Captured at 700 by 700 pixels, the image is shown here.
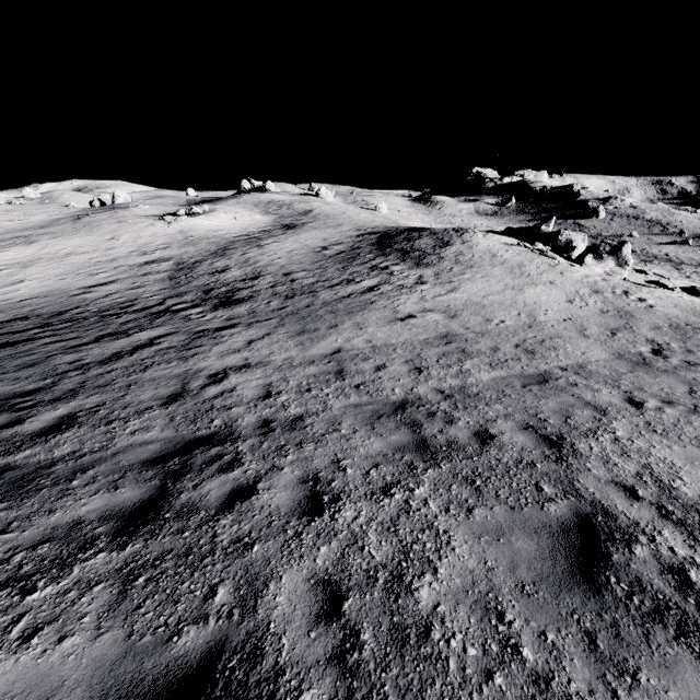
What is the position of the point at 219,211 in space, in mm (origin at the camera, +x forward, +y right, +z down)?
(43250, -16151, -17097)

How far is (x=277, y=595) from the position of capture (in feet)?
10.5

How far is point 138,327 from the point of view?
14453mm

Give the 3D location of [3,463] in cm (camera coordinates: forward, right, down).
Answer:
(579, -573, 187)

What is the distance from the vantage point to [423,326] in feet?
44.4

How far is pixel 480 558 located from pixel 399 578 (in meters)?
0.91

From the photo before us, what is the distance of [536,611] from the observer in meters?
3.06

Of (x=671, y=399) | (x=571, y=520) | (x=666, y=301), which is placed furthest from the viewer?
(x=666, y=301)

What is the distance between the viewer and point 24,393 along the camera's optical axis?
8.61 m

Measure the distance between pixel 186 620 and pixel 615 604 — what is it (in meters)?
3.75

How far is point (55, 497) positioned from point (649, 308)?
71.3ft

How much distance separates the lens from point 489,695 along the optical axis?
2453mm

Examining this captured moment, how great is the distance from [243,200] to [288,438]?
219 ft

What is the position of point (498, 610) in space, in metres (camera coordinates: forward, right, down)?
(3.06, 1.30, 2.28)

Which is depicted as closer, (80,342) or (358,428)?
(358,428)

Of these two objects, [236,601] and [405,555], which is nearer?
[236,601]

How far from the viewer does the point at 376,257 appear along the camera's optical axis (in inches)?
1007

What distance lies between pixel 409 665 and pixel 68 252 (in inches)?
1475

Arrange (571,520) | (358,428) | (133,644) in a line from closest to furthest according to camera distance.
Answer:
(133,644) → (571,520) → (358,428)

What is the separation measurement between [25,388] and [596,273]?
1073 inches

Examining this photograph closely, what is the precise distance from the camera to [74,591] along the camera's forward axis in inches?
130

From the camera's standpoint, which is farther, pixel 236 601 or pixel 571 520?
pixel 571 520

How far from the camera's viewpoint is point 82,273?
2470 cm
